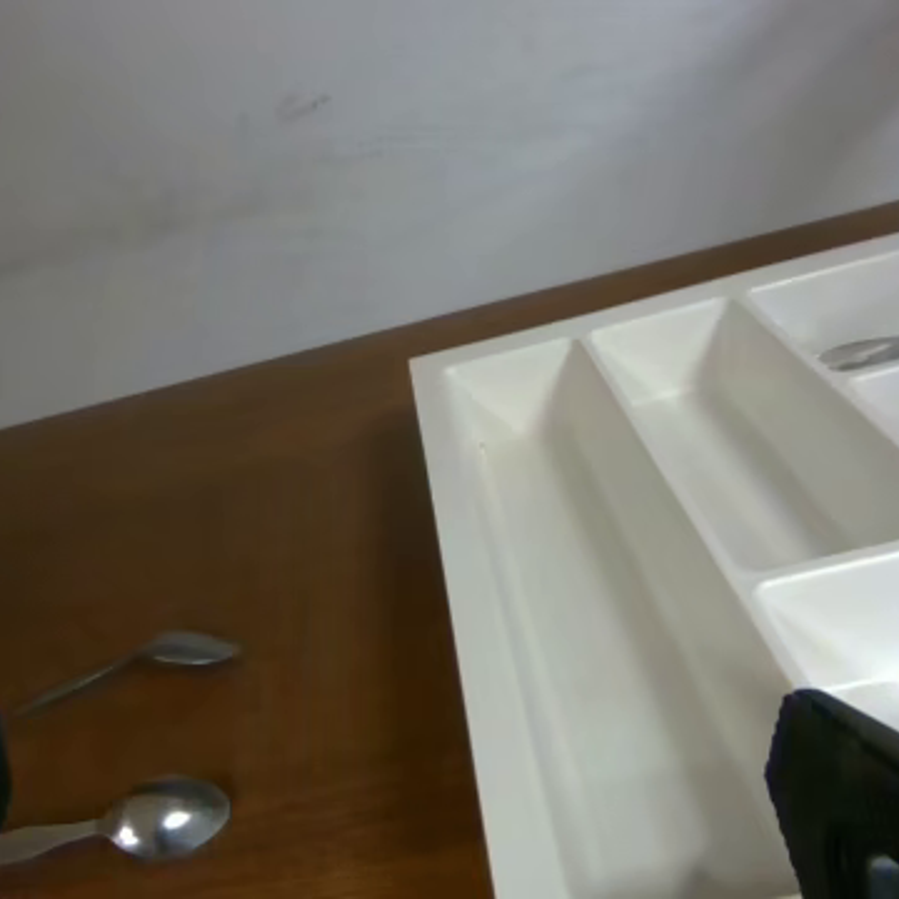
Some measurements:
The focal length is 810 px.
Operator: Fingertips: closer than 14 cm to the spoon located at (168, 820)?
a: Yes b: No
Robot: b: No
